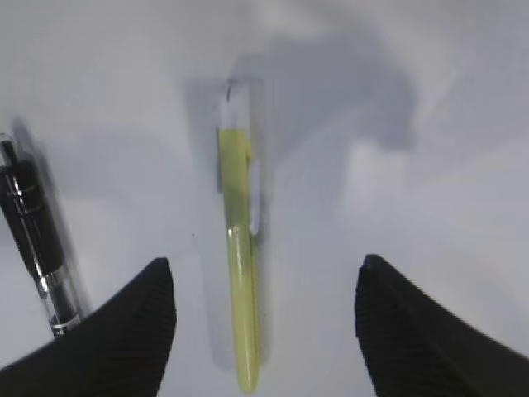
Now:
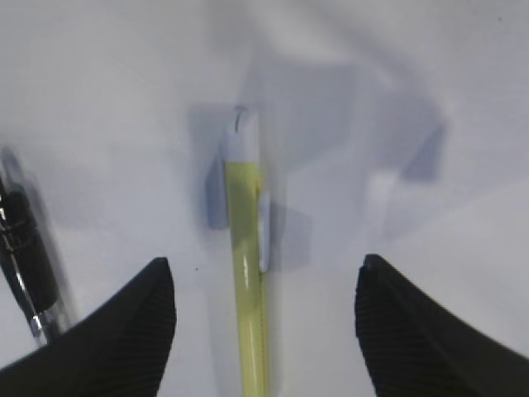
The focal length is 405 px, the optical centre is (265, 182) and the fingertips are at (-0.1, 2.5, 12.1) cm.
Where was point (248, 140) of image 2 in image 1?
[239, 108]
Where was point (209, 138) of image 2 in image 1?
[205, 109]
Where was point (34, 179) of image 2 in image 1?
[42, 149]
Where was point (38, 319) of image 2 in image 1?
[45, 281]
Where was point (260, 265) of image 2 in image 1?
[250, 229]
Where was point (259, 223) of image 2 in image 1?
[250, 191]
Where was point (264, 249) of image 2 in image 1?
[255, 214]
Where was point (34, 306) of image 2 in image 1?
[41, 268]
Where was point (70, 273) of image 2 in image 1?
[75, 240]
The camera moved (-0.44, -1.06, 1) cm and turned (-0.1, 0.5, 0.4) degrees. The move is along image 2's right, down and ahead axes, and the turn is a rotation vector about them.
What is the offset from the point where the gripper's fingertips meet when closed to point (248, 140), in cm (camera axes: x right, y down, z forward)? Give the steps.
Match in image 1: (239, 108)
Lens distortion: small
With the camera's turn undone = (239, 108) rotated by (0.1, -0.5, -0.4) degrees = (235, 107)
Disparity in y = 107 - 140 = -33 px
Pixels from centre = 107 - 182 = -75 px
Depth = (focal length · move down - pixels from centre · move ahead) / disparity = (405 · (-1.06) - (-75) · 1) / (-33) = (-429.3 - (-75)) / (-33) = -354.3 / (-33) = 10.7 cm
Right of the camera = (x - centre x) · depth / focal length = (248 - 265) · 10.7 / 405 = -0.4 cm
Down from the camera = (y - centre y) · depth / focal length = (140 - 182) · 10.7 / 405 = -1.1 cm
From the fingertips = (right, down, depth) - fingertips = (-0.4, -1.1, 10.7) - (-0.1, 2.5, 12.1) = (-0.3, -3.6, -1.4) cm
Would the fingertips close on that exact spot? no
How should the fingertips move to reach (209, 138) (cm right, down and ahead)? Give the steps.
Match in image 1: (205, 109)
Lens distortion: small
With the camera's turn undone = (205, 109) rotated by (0.1, -0.5, -0.4) degrees = (201, 109)
Disparity in y = 109 - 138 = -29 px
Pixels from centre = 109 - 182 = -73 px
Depth = (focal length · move down - pixels from centre · move ahead) / disparity = (405 · (-1.06) - (-73) · 1) / (-29) = (-429.3 - (-73)) / (-29) = -356.3 / (-29) = 12.3 cm
Right of the camera = (x - centre x) · depth / focal length = (209 - 265) · 12.3 / 405 = -1.7 cm
Down from the camera = (y - centre y) · depth / focal length = (138 - 182) · 12.3 / 405 = -1.3 cm
From the fingertips = (right, down, depth) - fingertips = (-1.7, -1.3, 12.3) - (-0.1, 2.5, 12.1) = (-1.6, -3.8, 0.2) cm
Would the fingertips close on that exact spot? no
